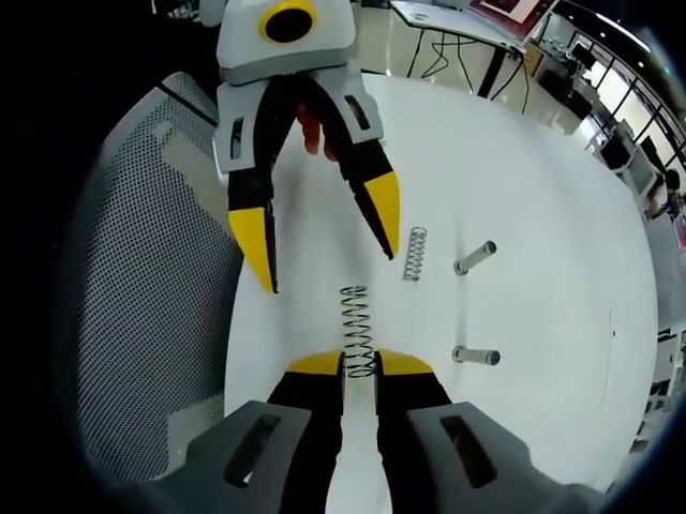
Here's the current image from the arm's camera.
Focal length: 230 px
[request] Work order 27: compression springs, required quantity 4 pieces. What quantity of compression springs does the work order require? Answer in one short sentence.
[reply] The work order requires 4 pieces.
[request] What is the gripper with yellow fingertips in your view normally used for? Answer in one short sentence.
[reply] It is normally used for grasping and moving objects.
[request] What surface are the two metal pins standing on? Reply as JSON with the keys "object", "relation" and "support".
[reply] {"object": "two metal pins", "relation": "on", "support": "white tabletop"}
[request] How far into the scene is the point at (387, 200), counting from the camera (cm)? No need to be exact. Number only.
[reply] 12
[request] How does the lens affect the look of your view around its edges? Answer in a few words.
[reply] Dark, blurry, fisheye-like edges.
